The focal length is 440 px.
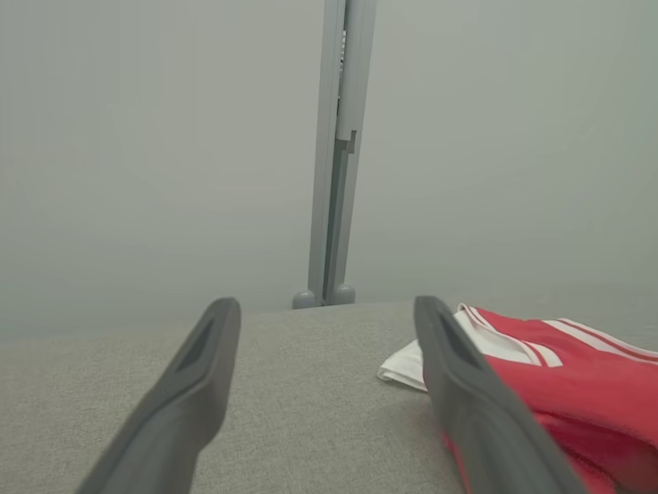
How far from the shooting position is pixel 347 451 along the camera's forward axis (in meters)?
0.240

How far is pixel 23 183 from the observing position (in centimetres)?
52.5

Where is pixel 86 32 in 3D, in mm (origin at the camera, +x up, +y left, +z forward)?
(240, 271, 500)

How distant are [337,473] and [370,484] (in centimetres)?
1.8

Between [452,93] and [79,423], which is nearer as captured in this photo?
[79,423]

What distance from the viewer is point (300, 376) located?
30.6 cm

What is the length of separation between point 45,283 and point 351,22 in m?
0.535

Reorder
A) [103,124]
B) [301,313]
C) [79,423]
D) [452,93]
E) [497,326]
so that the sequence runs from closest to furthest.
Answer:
[79,423], [497,326], [301,313], [103,124], [452,93]

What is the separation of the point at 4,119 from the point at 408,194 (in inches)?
21.73

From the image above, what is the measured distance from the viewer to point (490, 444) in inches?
2.59

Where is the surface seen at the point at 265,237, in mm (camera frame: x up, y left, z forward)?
(15, 93, 661)

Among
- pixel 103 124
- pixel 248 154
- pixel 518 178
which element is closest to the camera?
pixel 103 124

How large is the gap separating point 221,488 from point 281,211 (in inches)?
18.71

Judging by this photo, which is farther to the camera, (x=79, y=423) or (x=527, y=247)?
(x=527, y=247)

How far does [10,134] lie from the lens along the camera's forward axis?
505mm

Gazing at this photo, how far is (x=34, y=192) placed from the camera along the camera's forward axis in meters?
0.533

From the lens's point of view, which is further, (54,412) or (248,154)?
(248,154)

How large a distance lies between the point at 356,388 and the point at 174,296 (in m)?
0.425

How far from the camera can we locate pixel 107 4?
0.499 meters

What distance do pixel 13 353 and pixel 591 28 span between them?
895 millimetres

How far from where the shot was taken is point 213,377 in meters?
0.078

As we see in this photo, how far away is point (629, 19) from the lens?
29.10 inches

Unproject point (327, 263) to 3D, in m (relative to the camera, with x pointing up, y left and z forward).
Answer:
(-0.027, 0.001, 0.738)
